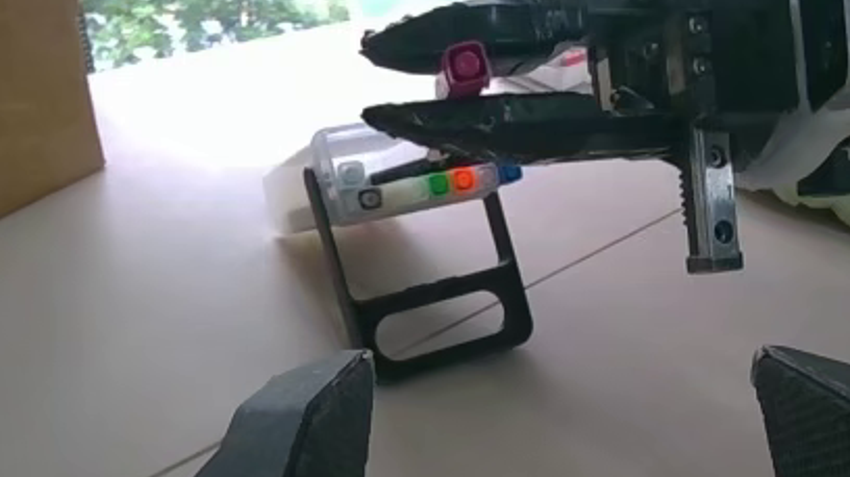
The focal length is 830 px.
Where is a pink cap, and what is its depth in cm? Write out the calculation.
Location: (459, 61)
Edge pixels: (460, 42), (469, 95)
Span in the image = √((469 - 460)² + (95 - 42)²) = 54 px
Physical span ≈ 1.4 cm
Distance from the camera = focal length × physical span / span in the image = 830 × 1.4 / 54 = 21.5 cm
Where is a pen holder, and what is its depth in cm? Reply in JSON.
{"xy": [423, 242], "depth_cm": 41.1}
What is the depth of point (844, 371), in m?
0.090
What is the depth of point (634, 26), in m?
0.220
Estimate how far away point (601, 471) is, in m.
0.291
